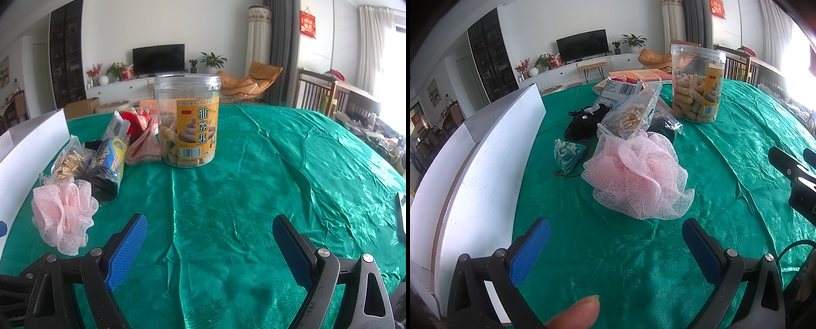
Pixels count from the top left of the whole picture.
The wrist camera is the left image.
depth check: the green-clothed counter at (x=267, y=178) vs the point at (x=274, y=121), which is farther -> The point at (x=274, y=121) sits farther back.
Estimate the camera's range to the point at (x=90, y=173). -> It's roughly 19.5 centimeters from the lens.
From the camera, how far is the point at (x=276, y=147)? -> That's 34.4 centimeters.
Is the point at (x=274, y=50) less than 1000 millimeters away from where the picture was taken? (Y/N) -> N
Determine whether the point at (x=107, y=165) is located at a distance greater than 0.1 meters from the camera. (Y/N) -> Y
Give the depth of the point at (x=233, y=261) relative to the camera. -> Around 15.6 centimeters.
